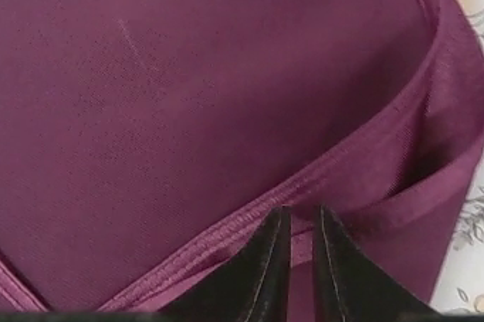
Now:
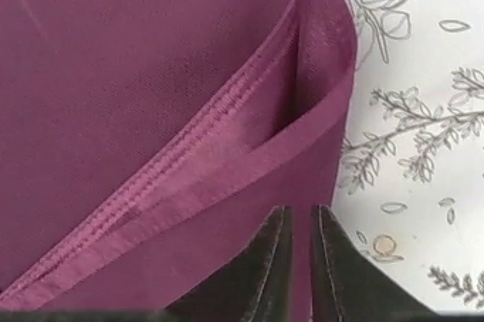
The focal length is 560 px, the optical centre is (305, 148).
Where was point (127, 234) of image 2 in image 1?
hidden
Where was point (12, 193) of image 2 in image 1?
[89, 227]
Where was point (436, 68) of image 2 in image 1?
out of view
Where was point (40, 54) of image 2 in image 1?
[134, 81]
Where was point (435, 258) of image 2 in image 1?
out of view
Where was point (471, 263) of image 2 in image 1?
out of view
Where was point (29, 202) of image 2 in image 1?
[107, 237]
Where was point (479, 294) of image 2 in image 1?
out of view
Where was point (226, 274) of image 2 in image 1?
on the gripper
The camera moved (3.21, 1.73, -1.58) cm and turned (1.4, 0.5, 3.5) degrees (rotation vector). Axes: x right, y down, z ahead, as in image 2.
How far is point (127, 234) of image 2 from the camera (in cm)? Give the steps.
Same point in image 1: hidden, so can't triangulate
Depth by eye ≈ 18.8 cm
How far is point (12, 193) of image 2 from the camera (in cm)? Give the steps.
Same point in image 1: (89, 227)
Lens distortion: small
With the camera's turn undone = (89, 227) rotated by (-1.4, -0.5, -3.5) degrees = (88, 255)
Shift in x = 88 - 12 = 76 px
Pixels from centre = 88 - 305 = -217 px
Depth = (focal length * move right - pixels from centre * move ahead) / shift = (560 * 3.21 - (-217) * (-1.58)) / 76 = (1797.6 - 342.86) / 76 = 1454.74 / 76 = 19.1 cm
